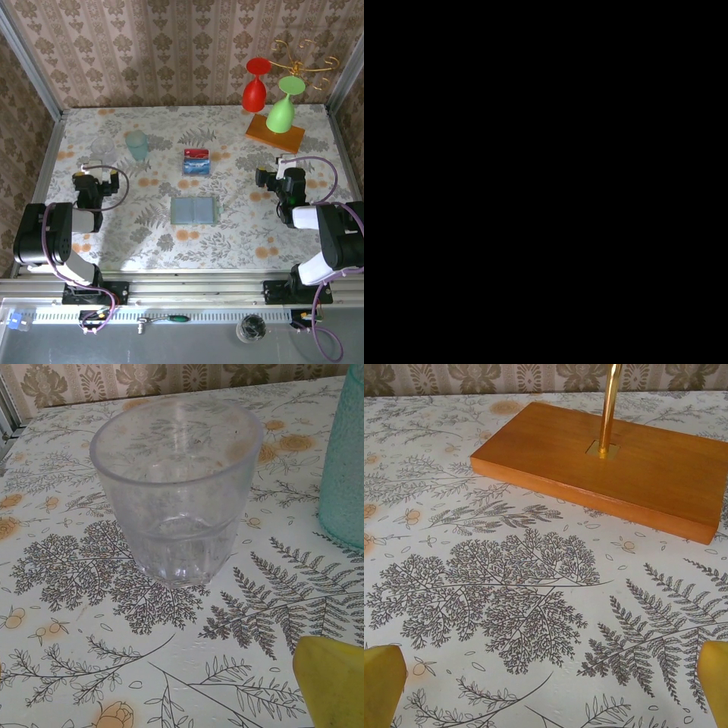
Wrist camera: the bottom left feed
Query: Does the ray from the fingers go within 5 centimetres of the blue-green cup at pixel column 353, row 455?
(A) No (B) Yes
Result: A
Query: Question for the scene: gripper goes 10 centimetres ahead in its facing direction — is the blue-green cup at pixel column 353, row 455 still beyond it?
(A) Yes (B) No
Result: B
